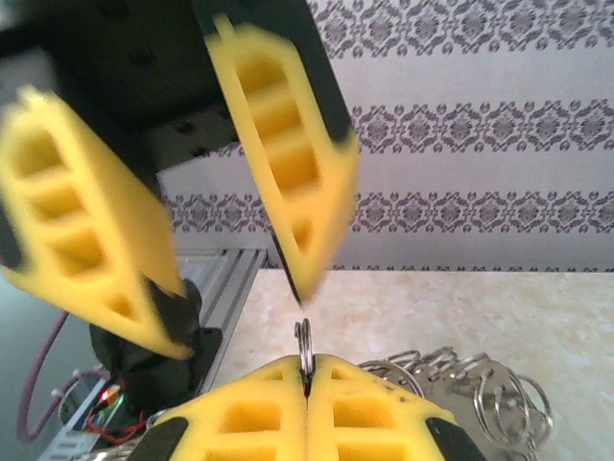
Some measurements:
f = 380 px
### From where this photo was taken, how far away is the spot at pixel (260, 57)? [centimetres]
Maybe 9 centimetres.

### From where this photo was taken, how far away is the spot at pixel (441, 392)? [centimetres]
It's roughly 36 centimetres from the lens.

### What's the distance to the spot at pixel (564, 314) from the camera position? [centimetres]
Its depth is about 47 centimetres.

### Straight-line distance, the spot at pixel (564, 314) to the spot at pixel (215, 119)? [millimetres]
~513 millimetres

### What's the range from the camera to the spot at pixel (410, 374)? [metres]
Roughly 0.38 metres from the viewpoint.

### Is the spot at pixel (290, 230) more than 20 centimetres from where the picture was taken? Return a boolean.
False

